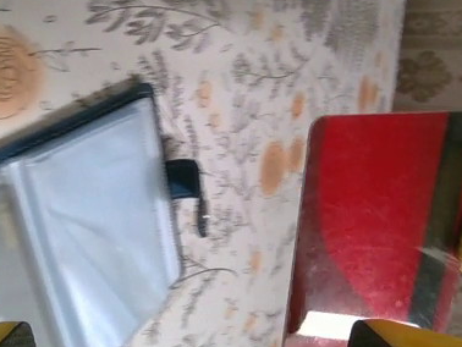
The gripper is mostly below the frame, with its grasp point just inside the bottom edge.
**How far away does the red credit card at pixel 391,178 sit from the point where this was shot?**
About 10.8 centimetres.

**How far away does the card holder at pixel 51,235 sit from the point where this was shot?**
About 16.7 centimetres.

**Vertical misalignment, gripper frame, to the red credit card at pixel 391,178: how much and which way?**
Nudge it 2.2 centimetres up.

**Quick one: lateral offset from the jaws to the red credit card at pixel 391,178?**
4.6 centimetres right.

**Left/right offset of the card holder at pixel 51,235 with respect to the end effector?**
Around 4.8 centimetres left.

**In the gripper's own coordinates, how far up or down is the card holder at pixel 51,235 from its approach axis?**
You'd move 2.2 centimetres down.

